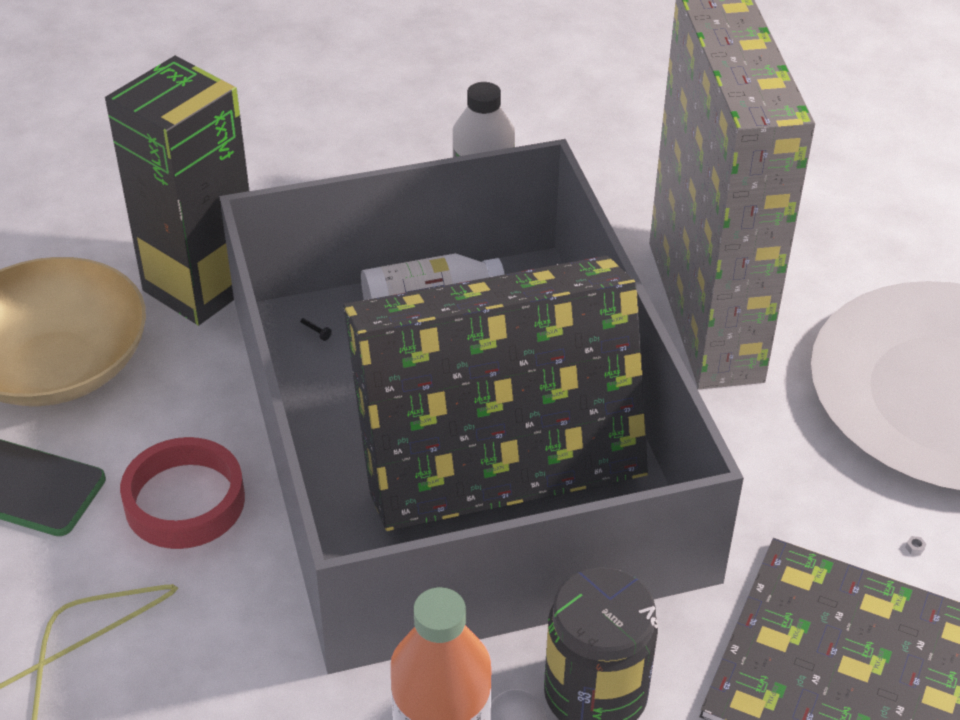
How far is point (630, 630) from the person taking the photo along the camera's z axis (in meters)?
1.013

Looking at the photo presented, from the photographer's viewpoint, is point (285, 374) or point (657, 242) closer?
point (285, 374)

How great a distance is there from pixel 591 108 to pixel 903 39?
1.193ft

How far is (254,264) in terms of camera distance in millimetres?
1347

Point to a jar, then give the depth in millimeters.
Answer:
(600,647), 1004 millimeters

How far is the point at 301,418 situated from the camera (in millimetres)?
1279

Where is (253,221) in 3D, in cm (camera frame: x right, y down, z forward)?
(-19.0, -11.6, 131.5)

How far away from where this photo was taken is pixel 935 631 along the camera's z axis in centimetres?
112.6

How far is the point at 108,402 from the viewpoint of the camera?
1294 millimetres

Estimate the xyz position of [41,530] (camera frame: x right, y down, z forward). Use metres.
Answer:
(-0.333, 0.130, 1.194)

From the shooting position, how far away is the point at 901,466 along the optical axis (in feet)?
4.015

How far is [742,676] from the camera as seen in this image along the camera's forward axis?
1098 millimetres

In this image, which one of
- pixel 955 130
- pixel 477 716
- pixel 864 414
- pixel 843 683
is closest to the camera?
pixel 477 716

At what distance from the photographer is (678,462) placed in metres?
1.196

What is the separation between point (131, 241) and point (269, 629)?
1.510 feet

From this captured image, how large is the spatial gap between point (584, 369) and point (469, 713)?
1.013ft

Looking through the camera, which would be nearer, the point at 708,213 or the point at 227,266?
the point at 708,213

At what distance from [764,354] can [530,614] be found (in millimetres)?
317
